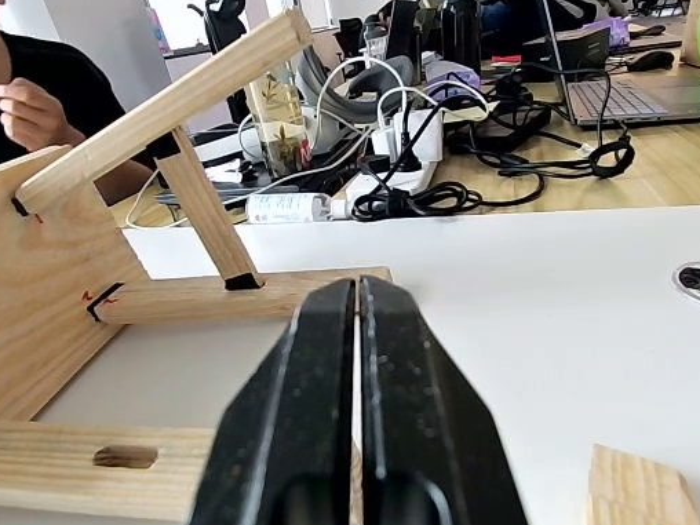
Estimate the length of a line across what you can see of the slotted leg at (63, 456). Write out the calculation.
True size ≈ 4.1 cm
Opposite edges: (59, 512), (66, 425)
Apparent size = √((66 − 59)² + (512 − 425)²) = 87 px
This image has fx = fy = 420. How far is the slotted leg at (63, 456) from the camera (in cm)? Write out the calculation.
Depth = focal length × true size ÷ apparent size = 420 × 4.1 ÷ 87 = 19.8 cm
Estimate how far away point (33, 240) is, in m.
0.277
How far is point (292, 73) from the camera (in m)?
0.552
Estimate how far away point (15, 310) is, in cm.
26.0
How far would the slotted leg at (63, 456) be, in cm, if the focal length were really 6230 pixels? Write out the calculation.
Depth = focal length × true size ÷ apparent size = 6230 × 4.1 ÷ 87 = 293.6 cm
